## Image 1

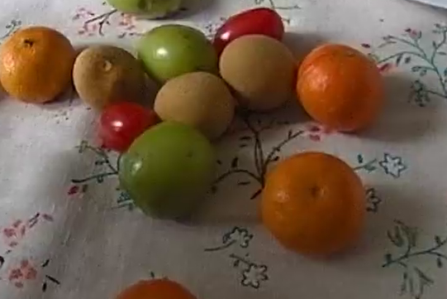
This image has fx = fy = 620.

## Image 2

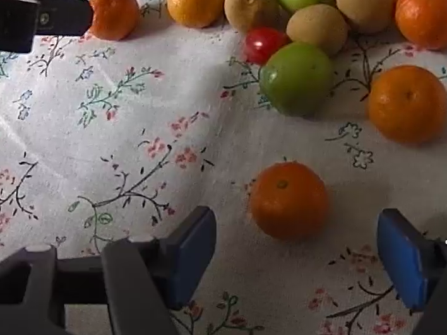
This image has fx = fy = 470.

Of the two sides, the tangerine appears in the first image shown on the right.
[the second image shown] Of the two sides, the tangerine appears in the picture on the right.
